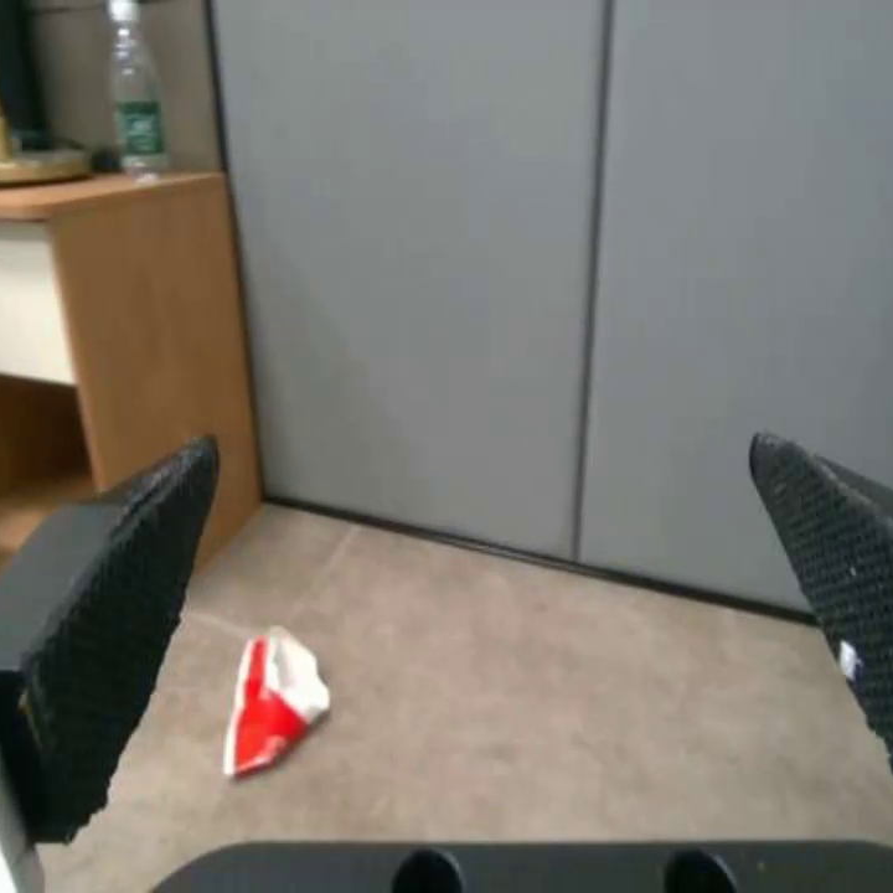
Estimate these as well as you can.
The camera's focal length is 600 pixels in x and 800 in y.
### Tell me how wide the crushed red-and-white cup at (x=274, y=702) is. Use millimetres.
112 mm

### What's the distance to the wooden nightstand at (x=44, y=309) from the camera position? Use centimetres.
72.1 cm

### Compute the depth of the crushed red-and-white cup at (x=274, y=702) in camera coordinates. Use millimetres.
701 mm

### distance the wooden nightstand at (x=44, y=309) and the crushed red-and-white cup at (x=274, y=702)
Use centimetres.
44.9 cm

